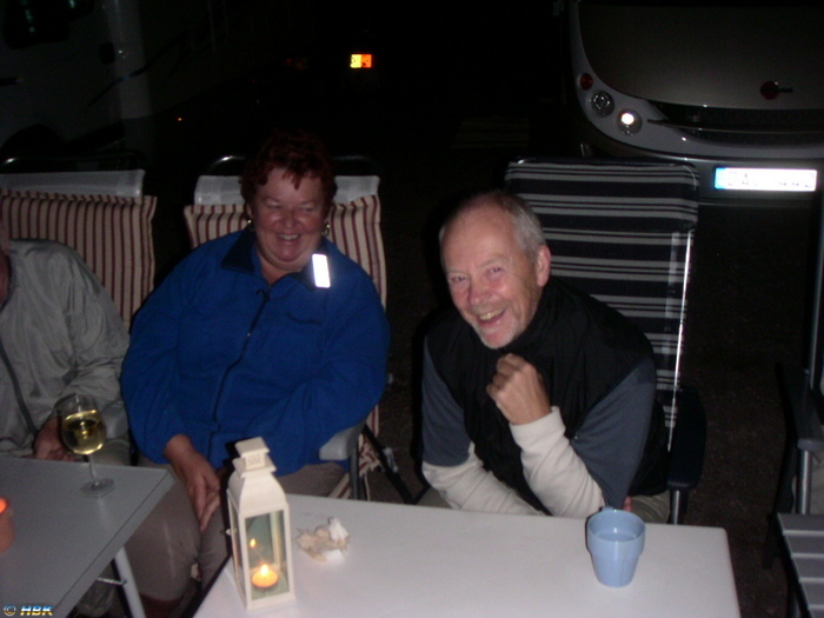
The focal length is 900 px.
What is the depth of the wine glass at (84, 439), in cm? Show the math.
Endpoints: (69, 395), (106, 493)
Actual size ~ 20.0 cm
Size in the image = sqrt((106 - 69)**2 + (493 - 395)**2) = 105 px
Distance = focal length * actual size / size in the image = 900 * 20.0 / 105 = 171.4 cm
